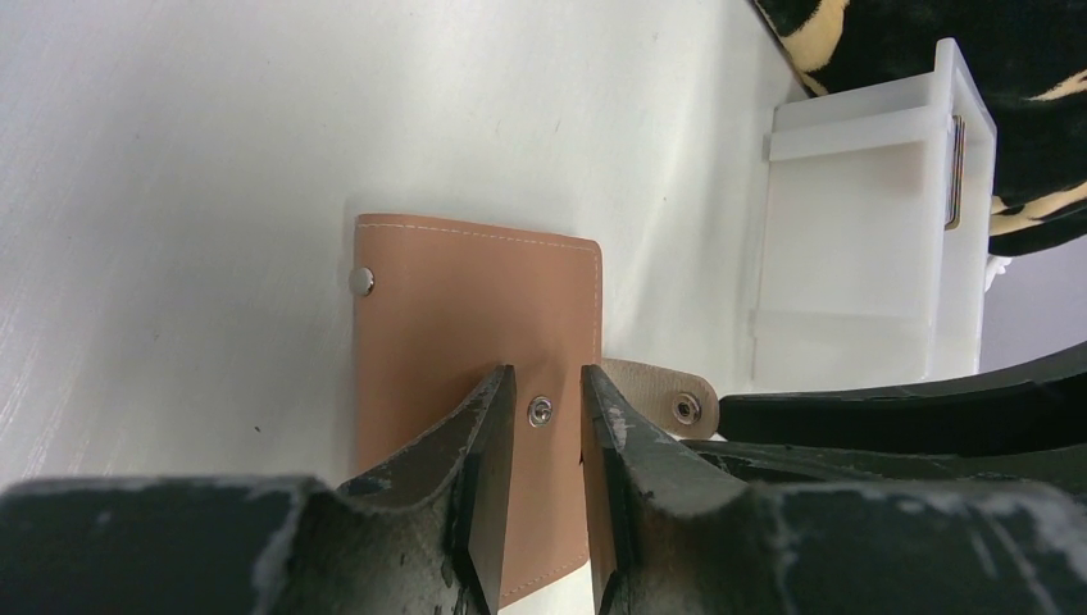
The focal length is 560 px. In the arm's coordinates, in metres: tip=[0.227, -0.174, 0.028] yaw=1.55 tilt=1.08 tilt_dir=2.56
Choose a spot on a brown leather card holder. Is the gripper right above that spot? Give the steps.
Brown leather card holder: at (477, 300)
Going straight down, the gripper lands at: (525, 375)
Error right in the image ≈ -0.016 m
Error up in the image ≈ 0.021 m
Image right, in the arm's axes = (cos(yaw), sin(yaw)) = (cos(1.55), sin(1.55)) = (0.021, 1.000)
Image up, in the arm's axes = (-sin(yaw), cos(yaw)) = (-1.000, 0.021)
Move = error right × image right + error up × image up = -0.016 × (0.021, 1.000) + 0.021 × (-1.000, 0.021) = (-0.021, -0.016) m
Target = tip + move = (0.227, -0.174) + (-0.021, -0.016) = (0.206, -0.190) m
Length of the move = √((-0.021)² + (-0.016)²) = 0.026 m
Lined up (within 0.02 m)? 0.026 ≥ 0.02, so no
